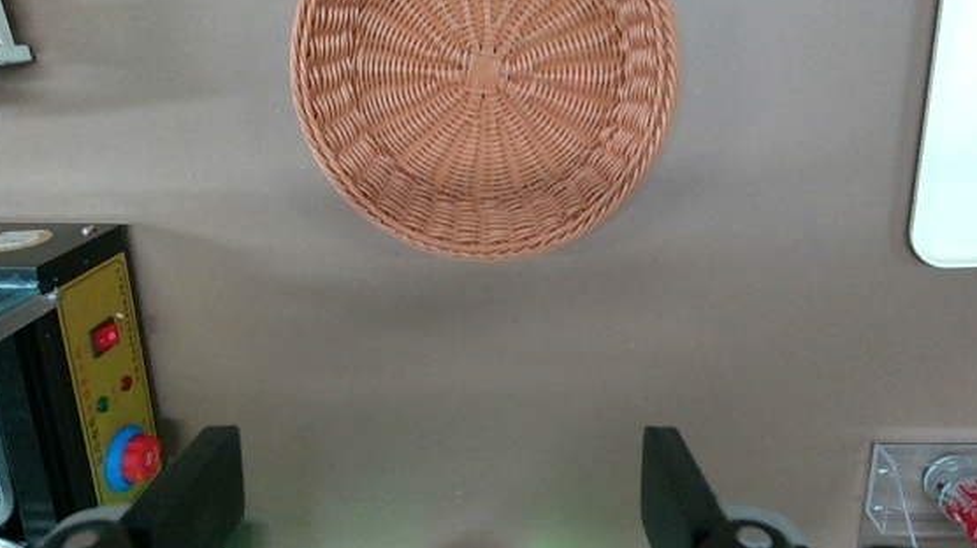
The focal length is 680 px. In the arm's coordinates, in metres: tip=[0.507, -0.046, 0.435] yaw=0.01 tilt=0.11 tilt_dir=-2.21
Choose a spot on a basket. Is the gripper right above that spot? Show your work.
Basket: pixel (484, 48)
Spot straight below the gripper: (513, 156)
Error right in the picture ≈ -0.023 m
Error up in the picture ≈ 0.089 m
Picture right, in the arm's axes = (cos(yaw), sin(yaw)) = (cos(0.01), sin(0.01)) = (1.000, 0.010)
Picture up, in the arm's axes = (-sin(yaw), cos(yaw)) = (-0.010, 1.000)
Move = error right × picture right + error up × picture up = -0.023 × (1.000, 0.010) + 0.089 × (-0.010, 1.000) = (-0.024, 0.089) m
Target = tip + move = (0.507, -0.046) + (-0.024, 0.089) = (0.483, 0.043) m
Distance to move = √((-0.024)² + 0.089²) = 0.092 m
Lined up (within 0.02 m)? 0.092 ≥ 0.02, so no
